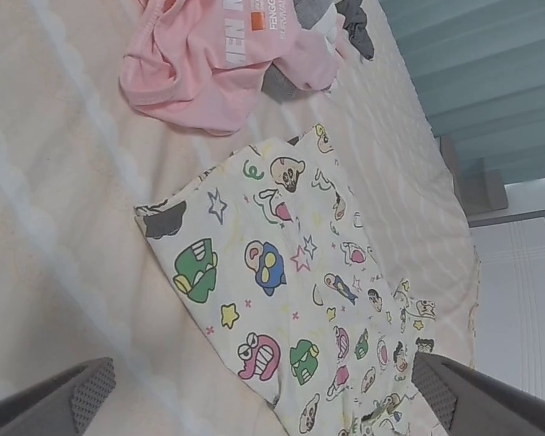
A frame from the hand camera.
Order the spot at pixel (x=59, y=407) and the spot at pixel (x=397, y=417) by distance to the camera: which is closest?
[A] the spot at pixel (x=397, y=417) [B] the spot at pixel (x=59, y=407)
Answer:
B
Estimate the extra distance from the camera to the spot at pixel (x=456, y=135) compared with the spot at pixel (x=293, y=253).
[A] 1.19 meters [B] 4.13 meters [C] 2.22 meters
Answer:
A
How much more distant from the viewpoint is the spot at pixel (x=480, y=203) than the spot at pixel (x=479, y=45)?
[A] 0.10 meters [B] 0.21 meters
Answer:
B
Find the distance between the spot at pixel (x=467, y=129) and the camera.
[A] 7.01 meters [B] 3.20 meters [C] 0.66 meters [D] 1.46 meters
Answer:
D
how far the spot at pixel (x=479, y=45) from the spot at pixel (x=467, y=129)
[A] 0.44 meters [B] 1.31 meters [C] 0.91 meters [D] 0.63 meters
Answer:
A
